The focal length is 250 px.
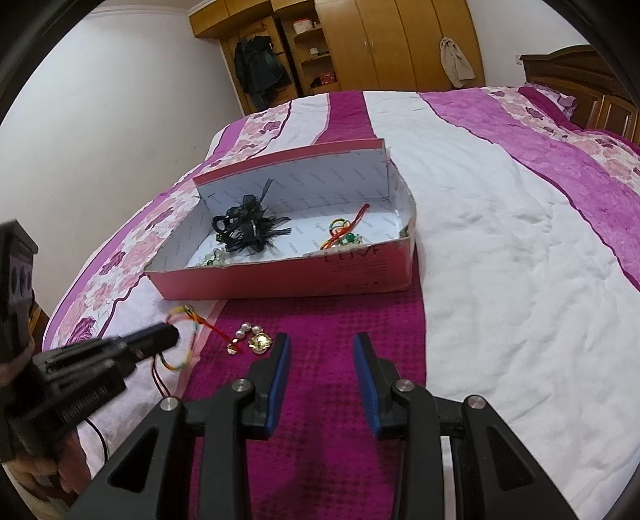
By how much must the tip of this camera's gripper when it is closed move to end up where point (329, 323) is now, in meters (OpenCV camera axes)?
(0.005, -0.002, 0.051)

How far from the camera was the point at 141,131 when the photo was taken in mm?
1317

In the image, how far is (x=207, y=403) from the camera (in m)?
0.07

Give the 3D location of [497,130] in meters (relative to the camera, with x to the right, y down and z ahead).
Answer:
(0.560, -0.466, 0.519)

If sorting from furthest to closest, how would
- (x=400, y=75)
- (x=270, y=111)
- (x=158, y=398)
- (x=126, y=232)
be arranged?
(x=400, y=75) > (x=270, y=111) > (x=126, y=232) > (x=158, y=398)

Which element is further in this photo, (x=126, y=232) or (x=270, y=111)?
(x=270, y=111)

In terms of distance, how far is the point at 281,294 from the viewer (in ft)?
0.68

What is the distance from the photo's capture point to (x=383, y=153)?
25.0 cm

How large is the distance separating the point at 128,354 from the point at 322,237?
213 millimetres

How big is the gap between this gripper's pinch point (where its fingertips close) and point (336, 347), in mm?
37

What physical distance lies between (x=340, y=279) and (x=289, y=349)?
8.5 centimetres

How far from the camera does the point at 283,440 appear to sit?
4.81 inches

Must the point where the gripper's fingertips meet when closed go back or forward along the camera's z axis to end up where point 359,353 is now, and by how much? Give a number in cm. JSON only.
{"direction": "back", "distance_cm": 2.4}

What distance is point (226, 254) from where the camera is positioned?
0.28 m

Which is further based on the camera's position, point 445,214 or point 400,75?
point 400,75

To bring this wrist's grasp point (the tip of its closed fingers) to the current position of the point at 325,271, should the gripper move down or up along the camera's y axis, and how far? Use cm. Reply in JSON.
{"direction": "up", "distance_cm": 4.1}

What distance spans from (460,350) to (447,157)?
378 mm

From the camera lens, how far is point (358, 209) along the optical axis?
0.29 meters

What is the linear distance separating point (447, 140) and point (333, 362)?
1.851 ft

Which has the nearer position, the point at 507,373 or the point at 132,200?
the point at 507,373

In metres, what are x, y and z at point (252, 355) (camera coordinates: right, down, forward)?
(-0.051, 0.058, 0.172)

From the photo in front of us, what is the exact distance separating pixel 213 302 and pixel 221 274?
0.160 ft

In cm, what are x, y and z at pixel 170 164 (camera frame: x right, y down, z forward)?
(-131.5, -99.2, 169.8)

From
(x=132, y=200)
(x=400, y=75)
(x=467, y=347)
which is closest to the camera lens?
(x=467, y=347)

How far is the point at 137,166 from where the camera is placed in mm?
1360

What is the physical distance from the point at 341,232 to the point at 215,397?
209mm

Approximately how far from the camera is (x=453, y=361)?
13.1 cm
